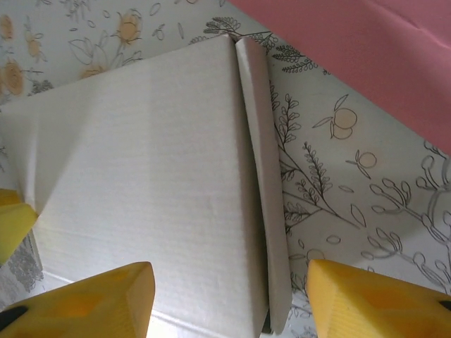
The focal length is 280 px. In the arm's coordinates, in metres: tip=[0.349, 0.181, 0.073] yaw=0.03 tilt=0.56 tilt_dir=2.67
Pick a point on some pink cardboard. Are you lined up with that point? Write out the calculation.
Pink cardboard: at (385, 47)
Where the gripper would land: (257, 245)
Offset right in the image ≈ 0.041 m
Offset up in the image ≈ 0.076 m
Image right, in the arm's axes = (cos(yaw), sin(yaw)) = (cos(0.03), sin(0.03)) = (1.000, 0.030)
Image up, in the arm's axes = (-sin(yaw), cos(yaw)) = (-0.030, 1.000)
Move = offset right × image right + offset up × image up = 0.041 × (1.000, 0.030) + 0.076 × (-0.030, 1.000) = (0.039, 0.077) m
Goal = tip + move = (0.349, 0.181) + (0.039, 0.077) = (0.388, 0.258) m
Length of the move = √(0.039² + 0.077²) = 0.086 m
Lined up (within 0.02 m)? 0.086 ≥ 0.02, so no
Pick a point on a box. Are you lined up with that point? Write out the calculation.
Box: at (146, 160)
Where the gripper would land: (257, 245)
Offset right in the image ≈ -0.058 m
Offset up in the image ≈ 0.033 m
Image right, in the arm's axes = (cos(yaw), sin(yaw)) = (cos(0.03), sin(0.03)) = (1.000, 0.030)
Image up, in the arm's axes = (-sin(yaw), cos(yaw)) = (-0.030, 1.000)
Move = offset right × image right + offset up × image up = -0.058 × (1.000, 0.030) + 0.033 × (-0.030, 1.000) = (-0.059, 0.031) m
Goal = tip + move = (0.349, 0.181) + (-0.059, 0.031) = (0.290, 0.212) m
Length of the move = √((-0.059)² + 0.031²) = 0.067 m
Lined up (within 0.02 m)? 0.067 ≥ 0.02, so no
